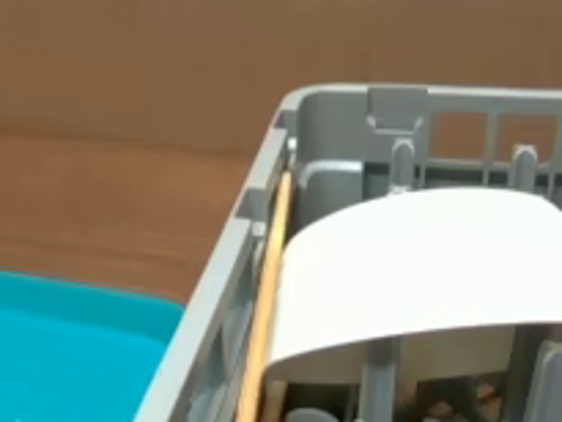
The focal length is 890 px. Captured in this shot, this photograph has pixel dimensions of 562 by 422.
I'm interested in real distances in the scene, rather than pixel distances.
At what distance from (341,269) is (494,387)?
0.395ft

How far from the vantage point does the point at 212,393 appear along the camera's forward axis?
0.958 ft

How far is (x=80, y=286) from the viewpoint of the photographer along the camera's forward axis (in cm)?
45.3

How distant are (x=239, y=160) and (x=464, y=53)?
0.17m

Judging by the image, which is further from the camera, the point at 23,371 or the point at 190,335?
the point at 23,371

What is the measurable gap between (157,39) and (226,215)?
152 millimetres

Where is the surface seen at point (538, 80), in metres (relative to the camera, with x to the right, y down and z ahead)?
(0.155, -0.079, 0.590)

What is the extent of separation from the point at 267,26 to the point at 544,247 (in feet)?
1.21

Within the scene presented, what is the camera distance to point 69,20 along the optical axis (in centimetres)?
65.3

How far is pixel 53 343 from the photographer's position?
43.1 cm

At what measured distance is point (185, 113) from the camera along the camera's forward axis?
66.0 cm

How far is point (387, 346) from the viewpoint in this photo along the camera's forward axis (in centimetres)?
28.5

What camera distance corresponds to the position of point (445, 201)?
0.996 ft

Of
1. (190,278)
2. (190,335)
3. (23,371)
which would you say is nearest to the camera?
(190,335)

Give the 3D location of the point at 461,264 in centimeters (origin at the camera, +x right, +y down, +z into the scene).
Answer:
(5.2, 1.7, 27.8)

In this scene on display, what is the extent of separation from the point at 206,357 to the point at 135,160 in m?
0.40

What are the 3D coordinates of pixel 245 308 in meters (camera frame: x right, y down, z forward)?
(-0.014, 0.036, 0.325)

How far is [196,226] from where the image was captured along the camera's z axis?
0.56 m

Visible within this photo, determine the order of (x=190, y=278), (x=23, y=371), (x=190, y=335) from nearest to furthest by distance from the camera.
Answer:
(x=190, y=335) → (x=23, y=371) → (x=190, y=278)

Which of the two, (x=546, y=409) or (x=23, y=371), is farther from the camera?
(x=23, y=371)

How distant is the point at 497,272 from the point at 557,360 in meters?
0.03

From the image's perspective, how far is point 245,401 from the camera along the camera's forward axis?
11.75 inches
